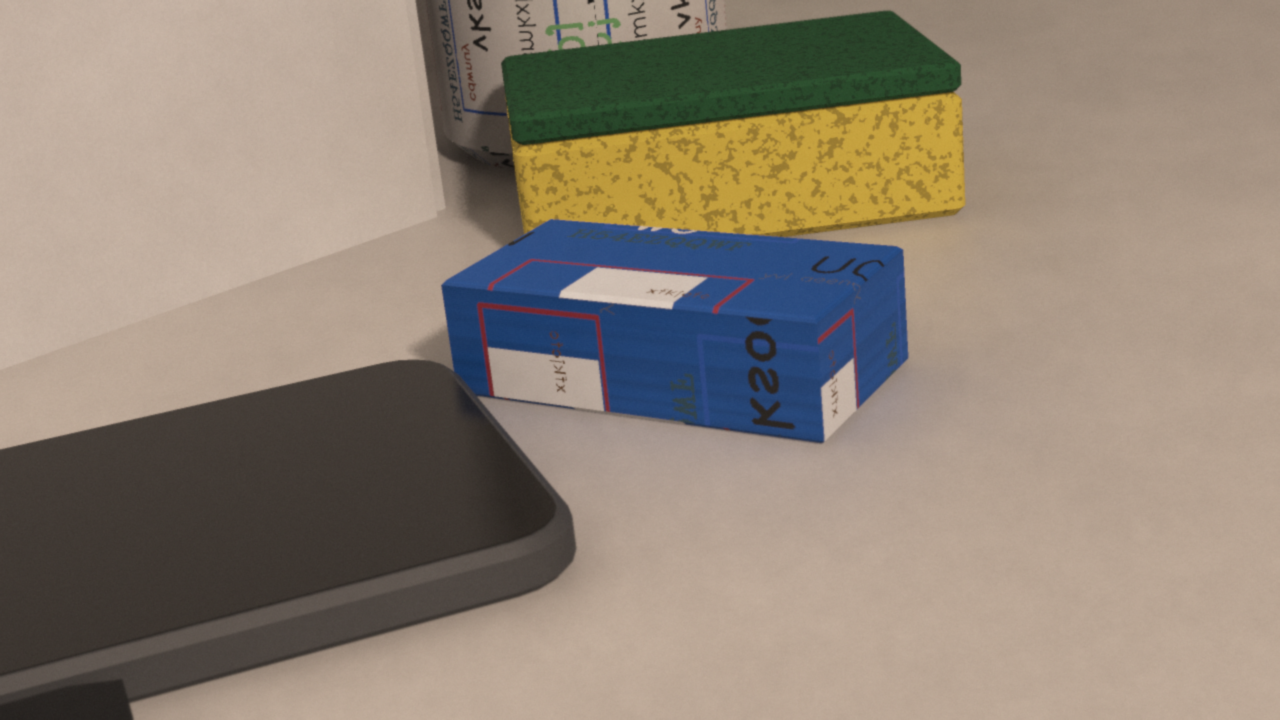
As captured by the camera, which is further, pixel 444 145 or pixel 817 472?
pixel 444 145

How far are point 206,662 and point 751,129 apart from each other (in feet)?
0.568

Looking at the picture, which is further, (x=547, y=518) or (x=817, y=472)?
(x=817, y=472)

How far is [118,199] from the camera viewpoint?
349 millimetres

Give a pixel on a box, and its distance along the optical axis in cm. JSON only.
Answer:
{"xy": [682, 325], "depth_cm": 27.6}

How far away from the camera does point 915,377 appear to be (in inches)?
11.52

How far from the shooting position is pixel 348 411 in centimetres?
28.2

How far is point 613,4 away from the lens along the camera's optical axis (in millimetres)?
409

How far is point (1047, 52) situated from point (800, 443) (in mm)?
253

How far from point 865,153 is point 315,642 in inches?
6.89

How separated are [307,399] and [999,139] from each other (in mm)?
196

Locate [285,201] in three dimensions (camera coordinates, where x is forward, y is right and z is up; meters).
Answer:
(0.375, -0.074, 0.033)

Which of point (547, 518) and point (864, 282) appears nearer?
point (547, 518)

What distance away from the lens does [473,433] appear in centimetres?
26.9

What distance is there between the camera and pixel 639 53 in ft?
1.284

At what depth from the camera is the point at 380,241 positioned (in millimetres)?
391

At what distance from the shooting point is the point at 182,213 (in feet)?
1.178

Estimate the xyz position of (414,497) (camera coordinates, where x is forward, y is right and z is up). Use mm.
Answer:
(250, -31, -19)
